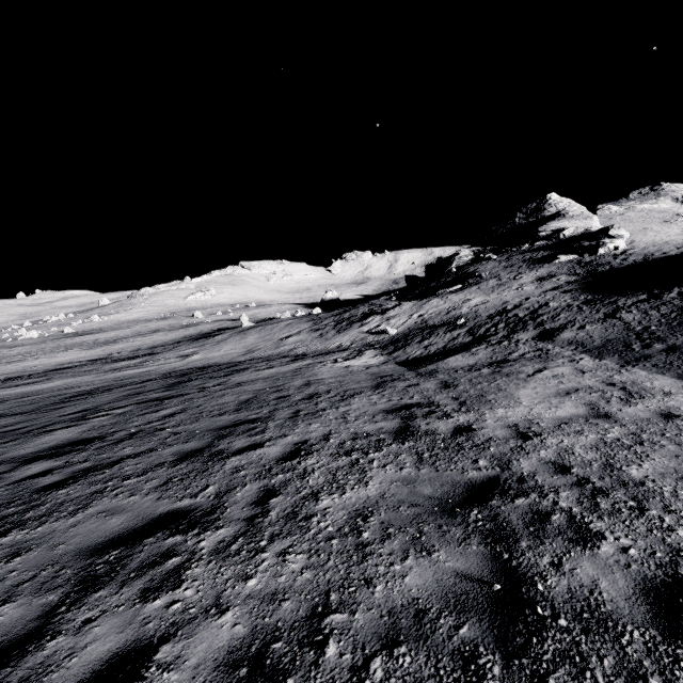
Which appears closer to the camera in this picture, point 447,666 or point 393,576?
point 447,666

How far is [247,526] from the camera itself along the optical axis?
407 centimetres

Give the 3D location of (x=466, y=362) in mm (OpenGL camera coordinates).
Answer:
(4920, -816, -13398)

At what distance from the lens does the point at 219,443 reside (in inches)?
279

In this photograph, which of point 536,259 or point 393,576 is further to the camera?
point 536,259

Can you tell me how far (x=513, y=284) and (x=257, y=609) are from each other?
3263 centimetres

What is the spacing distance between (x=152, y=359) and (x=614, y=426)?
30736 millimetres

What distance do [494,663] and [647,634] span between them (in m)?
1.09

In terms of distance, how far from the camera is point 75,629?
9.48 feet

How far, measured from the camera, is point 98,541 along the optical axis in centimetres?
411

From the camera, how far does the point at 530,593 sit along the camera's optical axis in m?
2.76

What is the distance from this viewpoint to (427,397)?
923 centimetres

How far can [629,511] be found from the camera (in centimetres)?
367

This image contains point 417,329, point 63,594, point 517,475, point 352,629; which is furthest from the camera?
point 417,329

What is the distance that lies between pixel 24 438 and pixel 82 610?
350 inches

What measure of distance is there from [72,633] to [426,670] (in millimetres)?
2886

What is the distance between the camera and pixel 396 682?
2.19 meters

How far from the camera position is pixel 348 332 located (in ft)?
85.8

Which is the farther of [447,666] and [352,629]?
[352,629]

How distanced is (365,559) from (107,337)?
194 ft

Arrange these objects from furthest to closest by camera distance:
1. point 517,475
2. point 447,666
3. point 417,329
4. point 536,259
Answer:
point 536,259
point 417,329
point 517,475
point 447,666

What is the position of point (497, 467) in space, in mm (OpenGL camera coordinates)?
(2277, -1841, -4973)

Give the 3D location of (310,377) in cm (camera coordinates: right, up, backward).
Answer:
(-127, -144, -1378)
